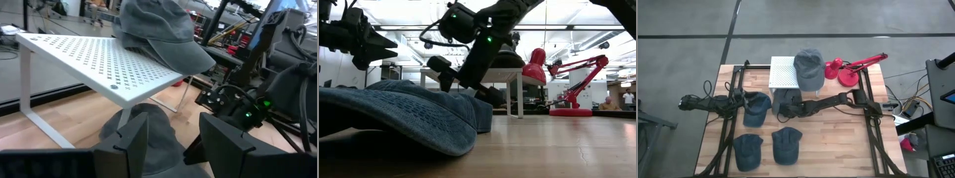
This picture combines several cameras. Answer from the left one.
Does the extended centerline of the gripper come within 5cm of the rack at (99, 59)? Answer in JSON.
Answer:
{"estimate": false}
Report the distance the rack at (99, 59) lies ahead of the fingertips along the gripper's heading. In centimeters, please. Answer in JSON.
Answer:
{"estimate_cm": 15}
